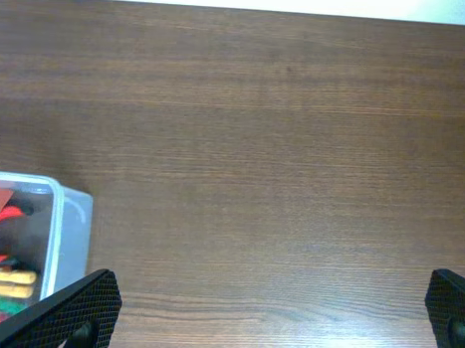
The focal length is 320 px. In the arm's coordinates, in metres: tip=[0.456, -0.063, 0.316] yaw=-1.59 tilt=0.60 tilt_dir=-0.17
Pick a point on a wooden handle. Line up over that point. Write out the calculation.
Wooden handle: pixel (9, 291)
Going straight down, the gripper lands at: (244, 237)
Gap right in the picture ≈ -0.257 m
Gap up in the picture ≈ -0.058 m
Picture right, in the arm's axes = (cos(yaw), sin(yaw)) = (cos(-1.59), sin(-1.59)) = (-0.019, -1.000)
Picture up, in the arm's axes = (-sin(yaw), cos(yaw)) = (1.000, -0.019)
Move = gap right * picture right + gap up * picture up = -0.257 * (-0.019, -1.000) + (-0.058) * (1.000, -0.019) = (-0.053, 0.258) m
Goal = tip + move = (0.456, -0.063) + (-0.053, 0.258) = (0.403, 0.195) m
Length of the move = sqrt((-0.053)^2 + 0.258^2) = 0.263 m
Lined up before moving (within 0.02 m)? 0.263 >= 0.02, so no
